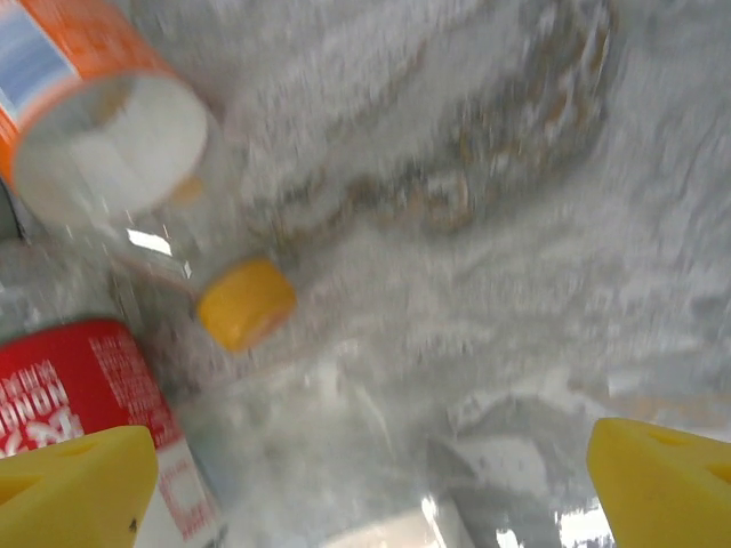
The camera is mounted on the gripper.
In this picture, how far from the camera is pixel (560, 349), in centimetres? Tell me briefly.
Roughly 15.8 centimeters from the viewpoint.

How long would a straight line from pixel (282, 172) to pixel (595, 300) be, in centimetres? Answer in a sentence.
They're about 13.0 centimeters apart.

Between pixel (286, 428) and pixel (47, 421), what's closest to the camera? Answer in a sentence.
It looks like pixel (47, 421) is nearer.

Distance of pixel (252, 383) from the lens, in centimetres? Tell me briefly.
About 18.4 centimeters.

